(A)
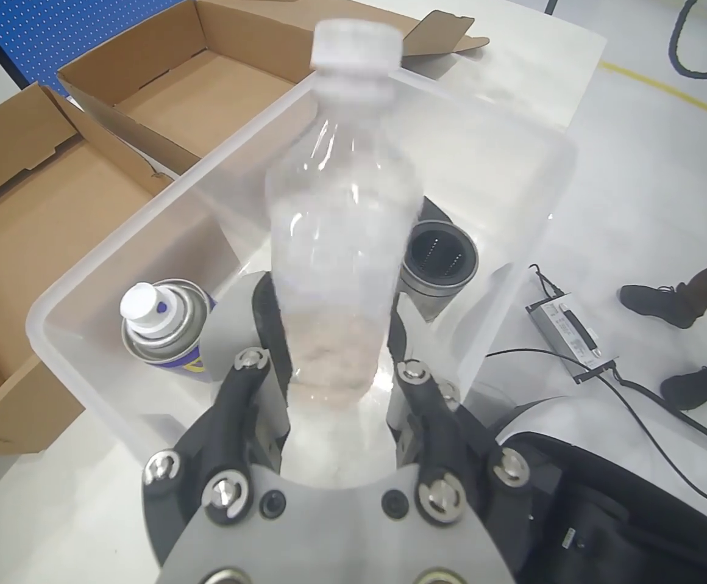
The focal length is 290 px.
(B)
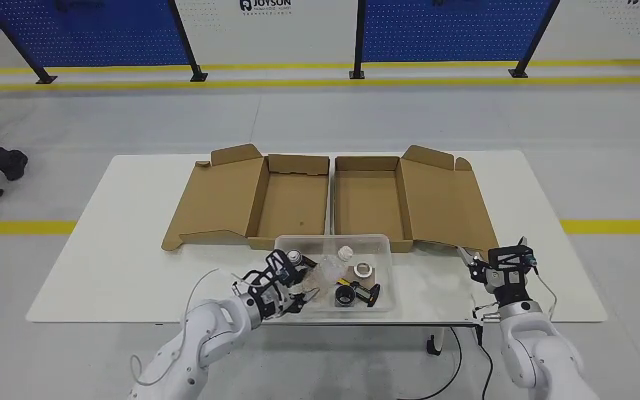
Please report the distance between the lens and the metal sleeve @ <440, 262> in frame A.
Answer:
Roughly 19.8 centimetres
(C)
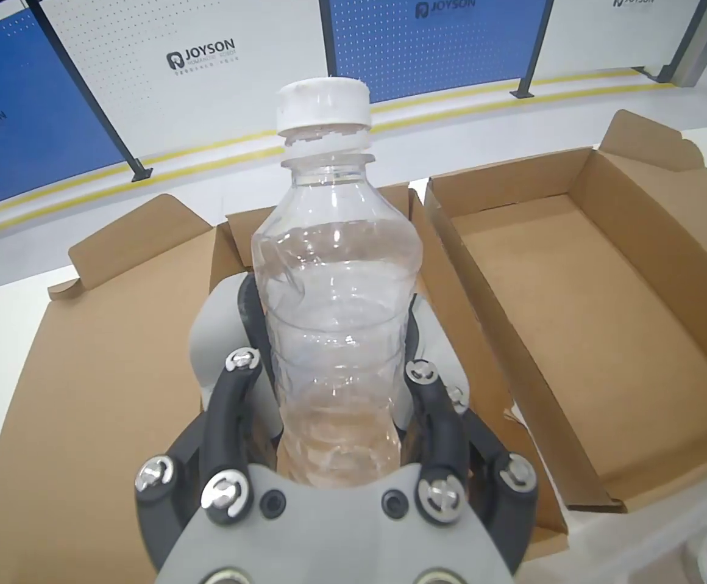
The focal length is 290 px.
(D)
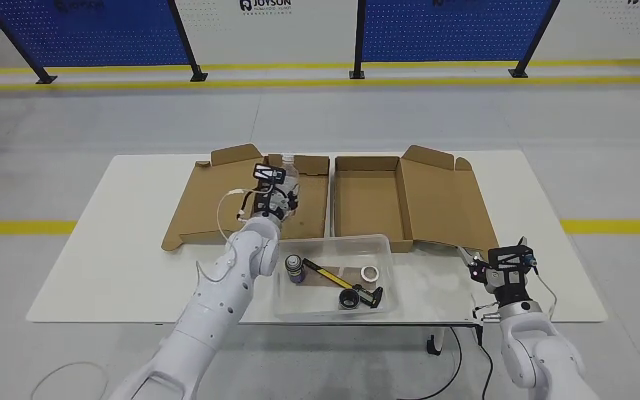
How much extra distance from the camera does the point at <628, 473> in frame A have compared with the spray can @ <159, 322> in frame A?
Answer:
Roughly 40.0 centimetres
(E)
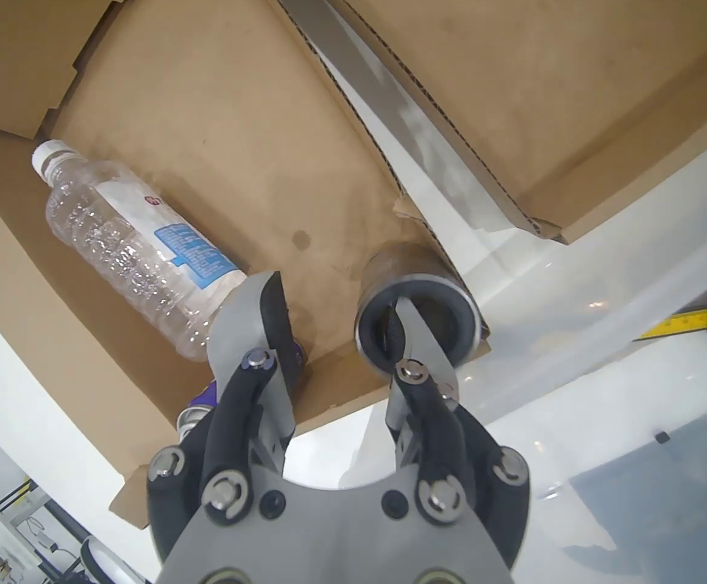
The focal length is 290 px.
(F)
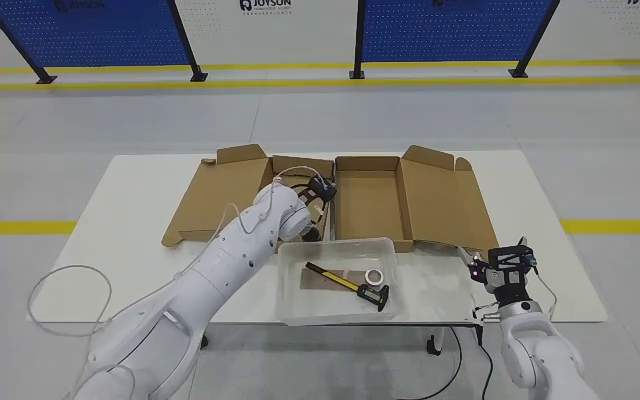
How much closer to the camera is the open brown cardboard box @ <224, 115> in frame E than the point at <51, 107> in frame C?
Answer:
137.6 centimetres
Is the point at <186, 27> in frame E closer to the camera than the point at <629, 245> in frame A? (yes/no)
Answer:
Yes
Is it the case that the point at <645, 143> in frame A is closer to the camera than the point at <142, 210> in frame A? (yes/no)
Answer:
No
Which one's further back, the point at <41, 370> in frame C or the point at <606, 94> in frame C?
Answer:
The point at <606, 94> in frame C
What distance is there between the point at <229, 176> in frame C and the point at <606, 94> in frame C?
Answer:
Roughly 281.1 centimetres
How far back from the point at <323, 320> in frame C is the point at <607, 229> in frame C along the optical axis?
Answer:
Roughly 25.1 centimetres
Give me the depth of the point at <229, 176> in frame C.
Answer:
Roughly 188.9 centimetres
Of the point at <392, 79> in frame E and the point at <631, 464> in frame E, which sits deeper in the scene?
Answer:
The point at <631, 464> in frame E
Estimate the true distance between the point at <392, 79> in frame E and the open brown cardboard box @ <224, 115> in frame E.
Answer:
Roughly 10.9 centimetres
